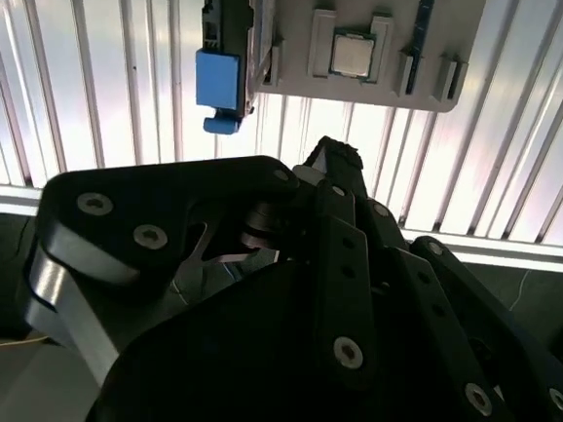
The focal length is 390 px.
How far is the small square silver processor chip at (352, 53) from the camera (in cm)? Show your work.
Real size ≈ 3.1 cm
Edge pixels: (349, 75), (355, 36)
Size in the image = √((355 − 349)² + (75 − 36)²) = 39 px
Depth = focal length × real size / size in the image = 390 × 3.1 / 39 = 31.0 cm
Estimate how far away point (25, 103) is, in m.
0.36
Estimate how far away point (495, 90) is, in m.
0.35
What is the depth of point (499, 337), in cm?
9.4
